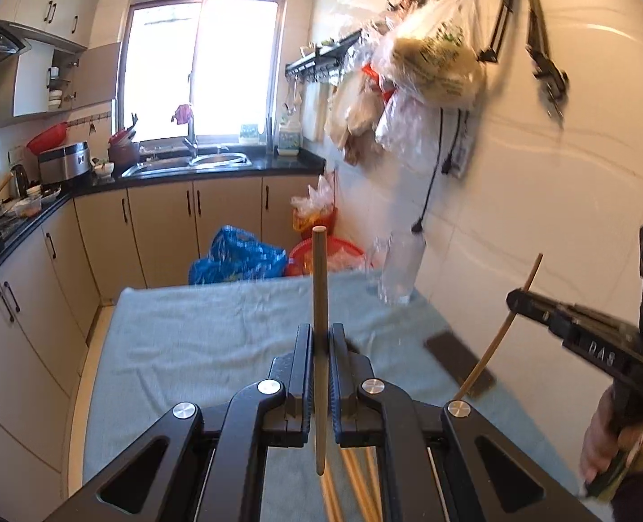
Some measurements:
distance camera the surface at 512,270
Reply in plain English.
Answer:
I'd estimate 20 in.
Say the depth of the surface at 141,270. Reply in plain English.
Answer:
The depth is 53 in.
I'd like to know how much farther the surface at 357,67 is than the grey-green cloth near 216,321 from where the camera is. Reply in plain English.
Answer:
By about 10 in.
For this image, determine the depth of the wooden chopstick near 319,285. Reply in plain English.
Answer:
I'd say 4 in.
How far away from the viewer does the surface at 367,482 sit? Reply in plain English.
Answer:
It's about 10 in away.
depth of the surface at 266,289
Reply in plain English.
Answer:
Approximately 24 in.
